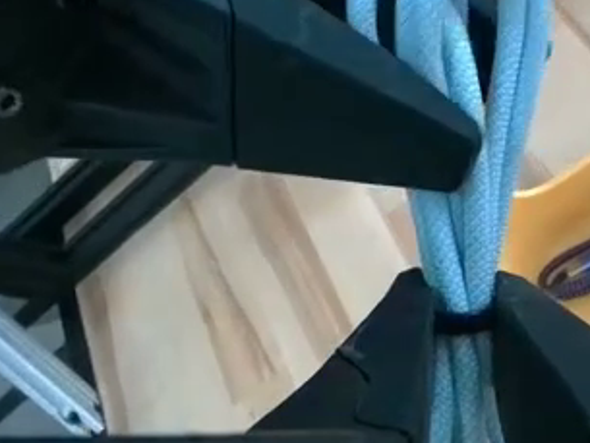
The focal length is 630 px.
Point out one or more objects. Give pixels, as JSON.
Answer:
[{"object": "pale blue coiled cable", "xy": [453, 29]}]

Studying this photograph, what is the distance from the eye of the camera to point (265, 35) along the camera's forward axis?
0.282 ft

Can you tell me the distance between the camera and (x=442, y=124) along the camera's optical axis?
8.6 centimetres

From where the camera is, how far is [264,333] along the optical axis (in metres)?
0.365

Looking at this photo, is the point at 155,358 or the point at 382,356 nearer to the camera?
the point at 382,356

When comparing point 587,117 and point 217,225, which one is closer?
point 587,117

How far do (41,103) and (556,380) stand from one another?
0.095m

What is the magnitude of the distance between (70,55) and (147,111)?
0.017 meters

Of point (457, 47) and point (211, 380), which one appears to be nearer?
point (457, 47)

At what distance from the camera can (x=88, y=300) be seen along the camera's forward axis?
0.462m

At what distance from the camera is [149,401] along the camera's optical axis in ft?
1.318

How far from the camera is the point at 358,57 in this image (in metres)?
0.087

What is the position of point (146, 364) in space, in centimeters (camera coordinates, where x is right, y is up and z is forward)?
(-8.9, -8.8, 41.4)

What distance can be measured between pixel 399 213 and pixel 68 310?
0.253 meters

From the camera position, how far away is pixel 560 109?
295 mm

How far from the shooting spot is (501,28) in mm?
93

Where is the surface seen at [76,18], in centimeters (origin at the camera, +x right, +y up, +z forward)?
(-3.4, 3.2, 10.6)
